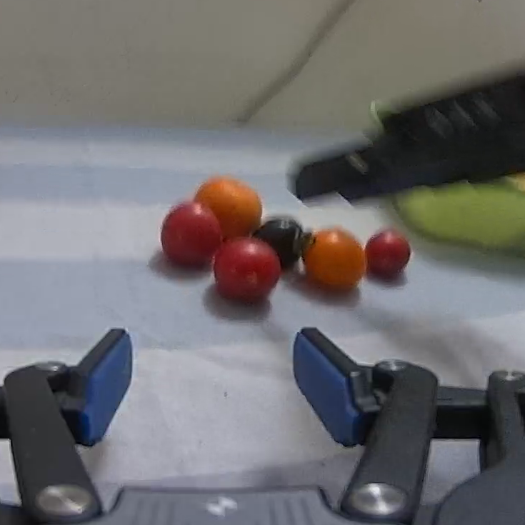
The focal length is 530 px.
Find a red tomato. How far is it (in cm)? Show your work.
Position in the image: (245, 266)
Endpoints: (213, 270), (281, 270)
Apparent size = 281 - 213 = 68 px
Actual size: about 2.9 cm
Distance from the camera = focal length * actual size / apparent size = 530 * 2.9 / 68 = 22.6 cm
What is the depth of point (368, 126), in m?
0.564
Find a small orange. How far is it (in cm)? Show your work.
Position in the image: (229, 198)
Endpoints: (212, 178), (253, 231)
Apparent size = sqrt((253 - 212)^2 + (231 - 178)^2) = 67 px
Actual size: about 3.5 cm
Distance from the camera = focal length * actual size / apparent size = 530 * 3.5 / 67 = 27.7 cm
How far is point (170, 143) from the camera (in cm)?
42.4
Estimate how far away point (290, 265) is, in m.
0.260
